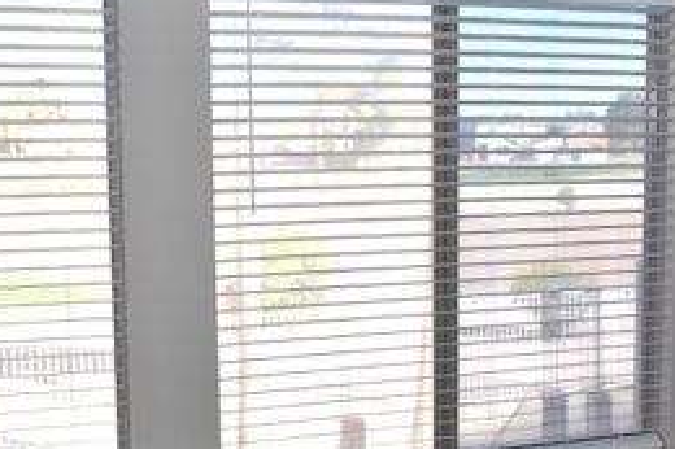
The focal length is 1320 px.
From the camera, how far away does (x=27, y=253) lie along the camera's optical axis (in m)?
3.57

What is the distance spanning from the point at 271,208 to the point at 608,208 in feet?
3.65

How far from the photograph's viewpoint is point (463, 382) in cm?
404

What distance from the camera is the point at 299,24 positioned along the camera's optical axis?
378cm

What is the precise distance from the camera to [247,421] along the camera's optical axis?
3.80 m

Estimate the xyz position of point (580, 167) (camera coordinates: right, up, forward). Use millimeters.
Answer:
(759, 178, 4123)

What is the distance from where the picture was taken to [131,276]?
12.0ft

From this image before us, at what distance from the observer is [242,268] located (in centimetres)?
377

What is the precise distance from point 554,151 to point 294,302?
0.95 m

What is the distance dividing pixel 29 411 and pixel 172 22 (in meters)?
1.13

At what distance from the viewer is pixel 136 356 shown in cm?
367

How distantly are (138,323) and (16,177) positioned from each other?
20.0 inches

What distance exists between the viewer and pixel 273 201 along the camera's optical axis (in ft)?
12.4

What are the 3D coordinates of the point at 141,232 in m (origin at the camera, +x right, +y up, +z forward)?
(-0.53, -0.02, 3.66)

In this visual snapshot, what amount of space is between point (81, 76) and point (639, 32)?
1742 mm

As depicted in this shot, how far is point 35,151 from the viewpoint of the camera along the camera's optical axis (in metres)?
3.58

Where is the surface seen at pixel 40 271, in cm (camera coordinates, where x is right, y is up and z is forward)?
(-80, -13, 359)

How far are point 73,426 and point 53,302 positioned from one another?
0.35 m
